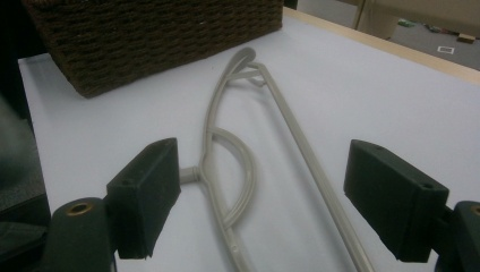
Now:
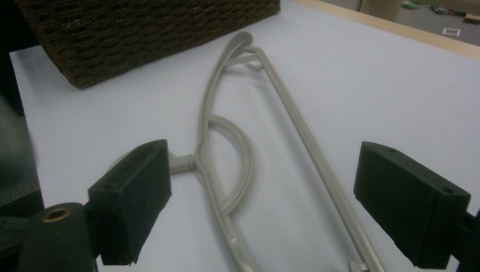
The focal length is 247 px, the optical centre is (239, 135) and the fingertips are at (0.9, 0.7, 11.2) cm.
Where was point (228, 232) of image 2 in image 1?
[231, 243]
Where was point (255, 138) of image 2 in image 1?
[257, 152]
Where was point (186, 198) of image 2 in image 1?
[190, 210]
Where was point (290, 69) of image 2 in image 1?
[291, 85]
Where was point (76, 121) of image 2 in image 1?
[82, 129]
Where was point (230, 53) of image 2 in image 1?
[233, 68]
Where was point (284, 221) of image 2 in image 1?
[284, 234]
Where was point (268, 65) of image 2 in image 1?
[271, 80]
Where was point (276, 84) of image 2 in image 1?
[278, 99]
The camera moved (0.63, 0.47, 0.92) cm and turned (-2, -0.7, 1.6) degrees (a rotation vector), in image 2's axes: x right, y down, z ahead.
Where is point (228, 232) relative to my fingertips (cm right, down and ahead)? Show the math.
Match in image 1: (231, 243)
Lens distortion: small
With the camera's turn undone = (231, 243) rotated by (2, 0.7, -1.6) degrees = (237, 233)
Disparity in x = 237 − 228 = 9 px, too small to triangulate
Depth ≈ 18.0 cm
Right of the camera = (x − centre x) × depth / focal length = (228 − 239) × 18.0 / 247 = -0.8 cm
Down from the camera = (y − centre y) × depth / focal length = (232 − 135) × 18.0 / 247 = 7.1 cm
Offset = (right, down, depth) − fingertips = (-0.8, 7.1, 18.0) − (0.9, 0.7, 11.2) = (-1.7, 6.4, 6.8) cm
If I closed now, would that point be between the fingertips? no
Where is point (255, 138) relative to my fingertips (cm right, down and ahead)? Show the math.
Match in image 1: (257, 152)
Lens distortion: small
With the camera's turn undone = (257, 152) rotated by (2, 0.7, -1.6) degrees = (260, 143)
Disparity in x = 260 − 255 = 5 px, too small to triangulate
Depth ≈ 24.7 cm
Right of the camera = (x − centre x) × depth / focal length = (255 − 239) × 24.7 / 247 = 1.6 cm
Down from the camera = (y − centre y) × depth / focal length = (138 − 135) × 24.7 / 247 = 0.3 cm
Offset = (right, down, depth) − fingertips = (1.6, 0.3, 24.7) − (0.9, 0.7, 11.2) = (0.7, -0.4, 13.5) cm
If I closed now, would that point be between the fingertips? no
